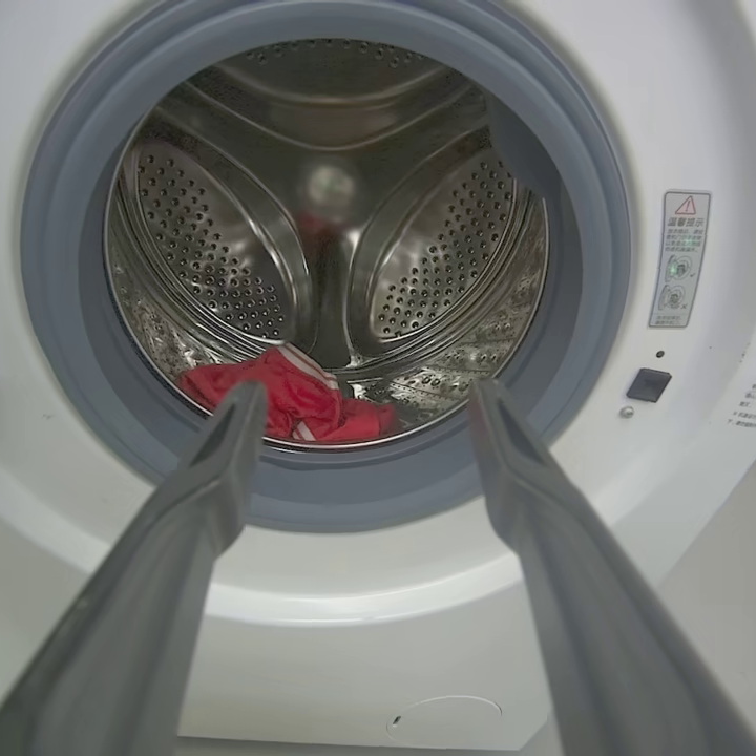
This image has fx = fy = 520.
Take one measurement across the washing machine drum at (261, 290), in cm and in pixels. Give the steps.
Physical size ≈ 33.4 cm
Opposite edges: (32, 314), (629, 253)
Size in the image = √((629 - 32)² + (314 - 253)²) = 600 px
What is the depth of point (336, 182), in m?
0.625
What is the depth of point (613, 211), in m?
0.276
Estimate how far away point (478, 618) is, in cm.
41.7
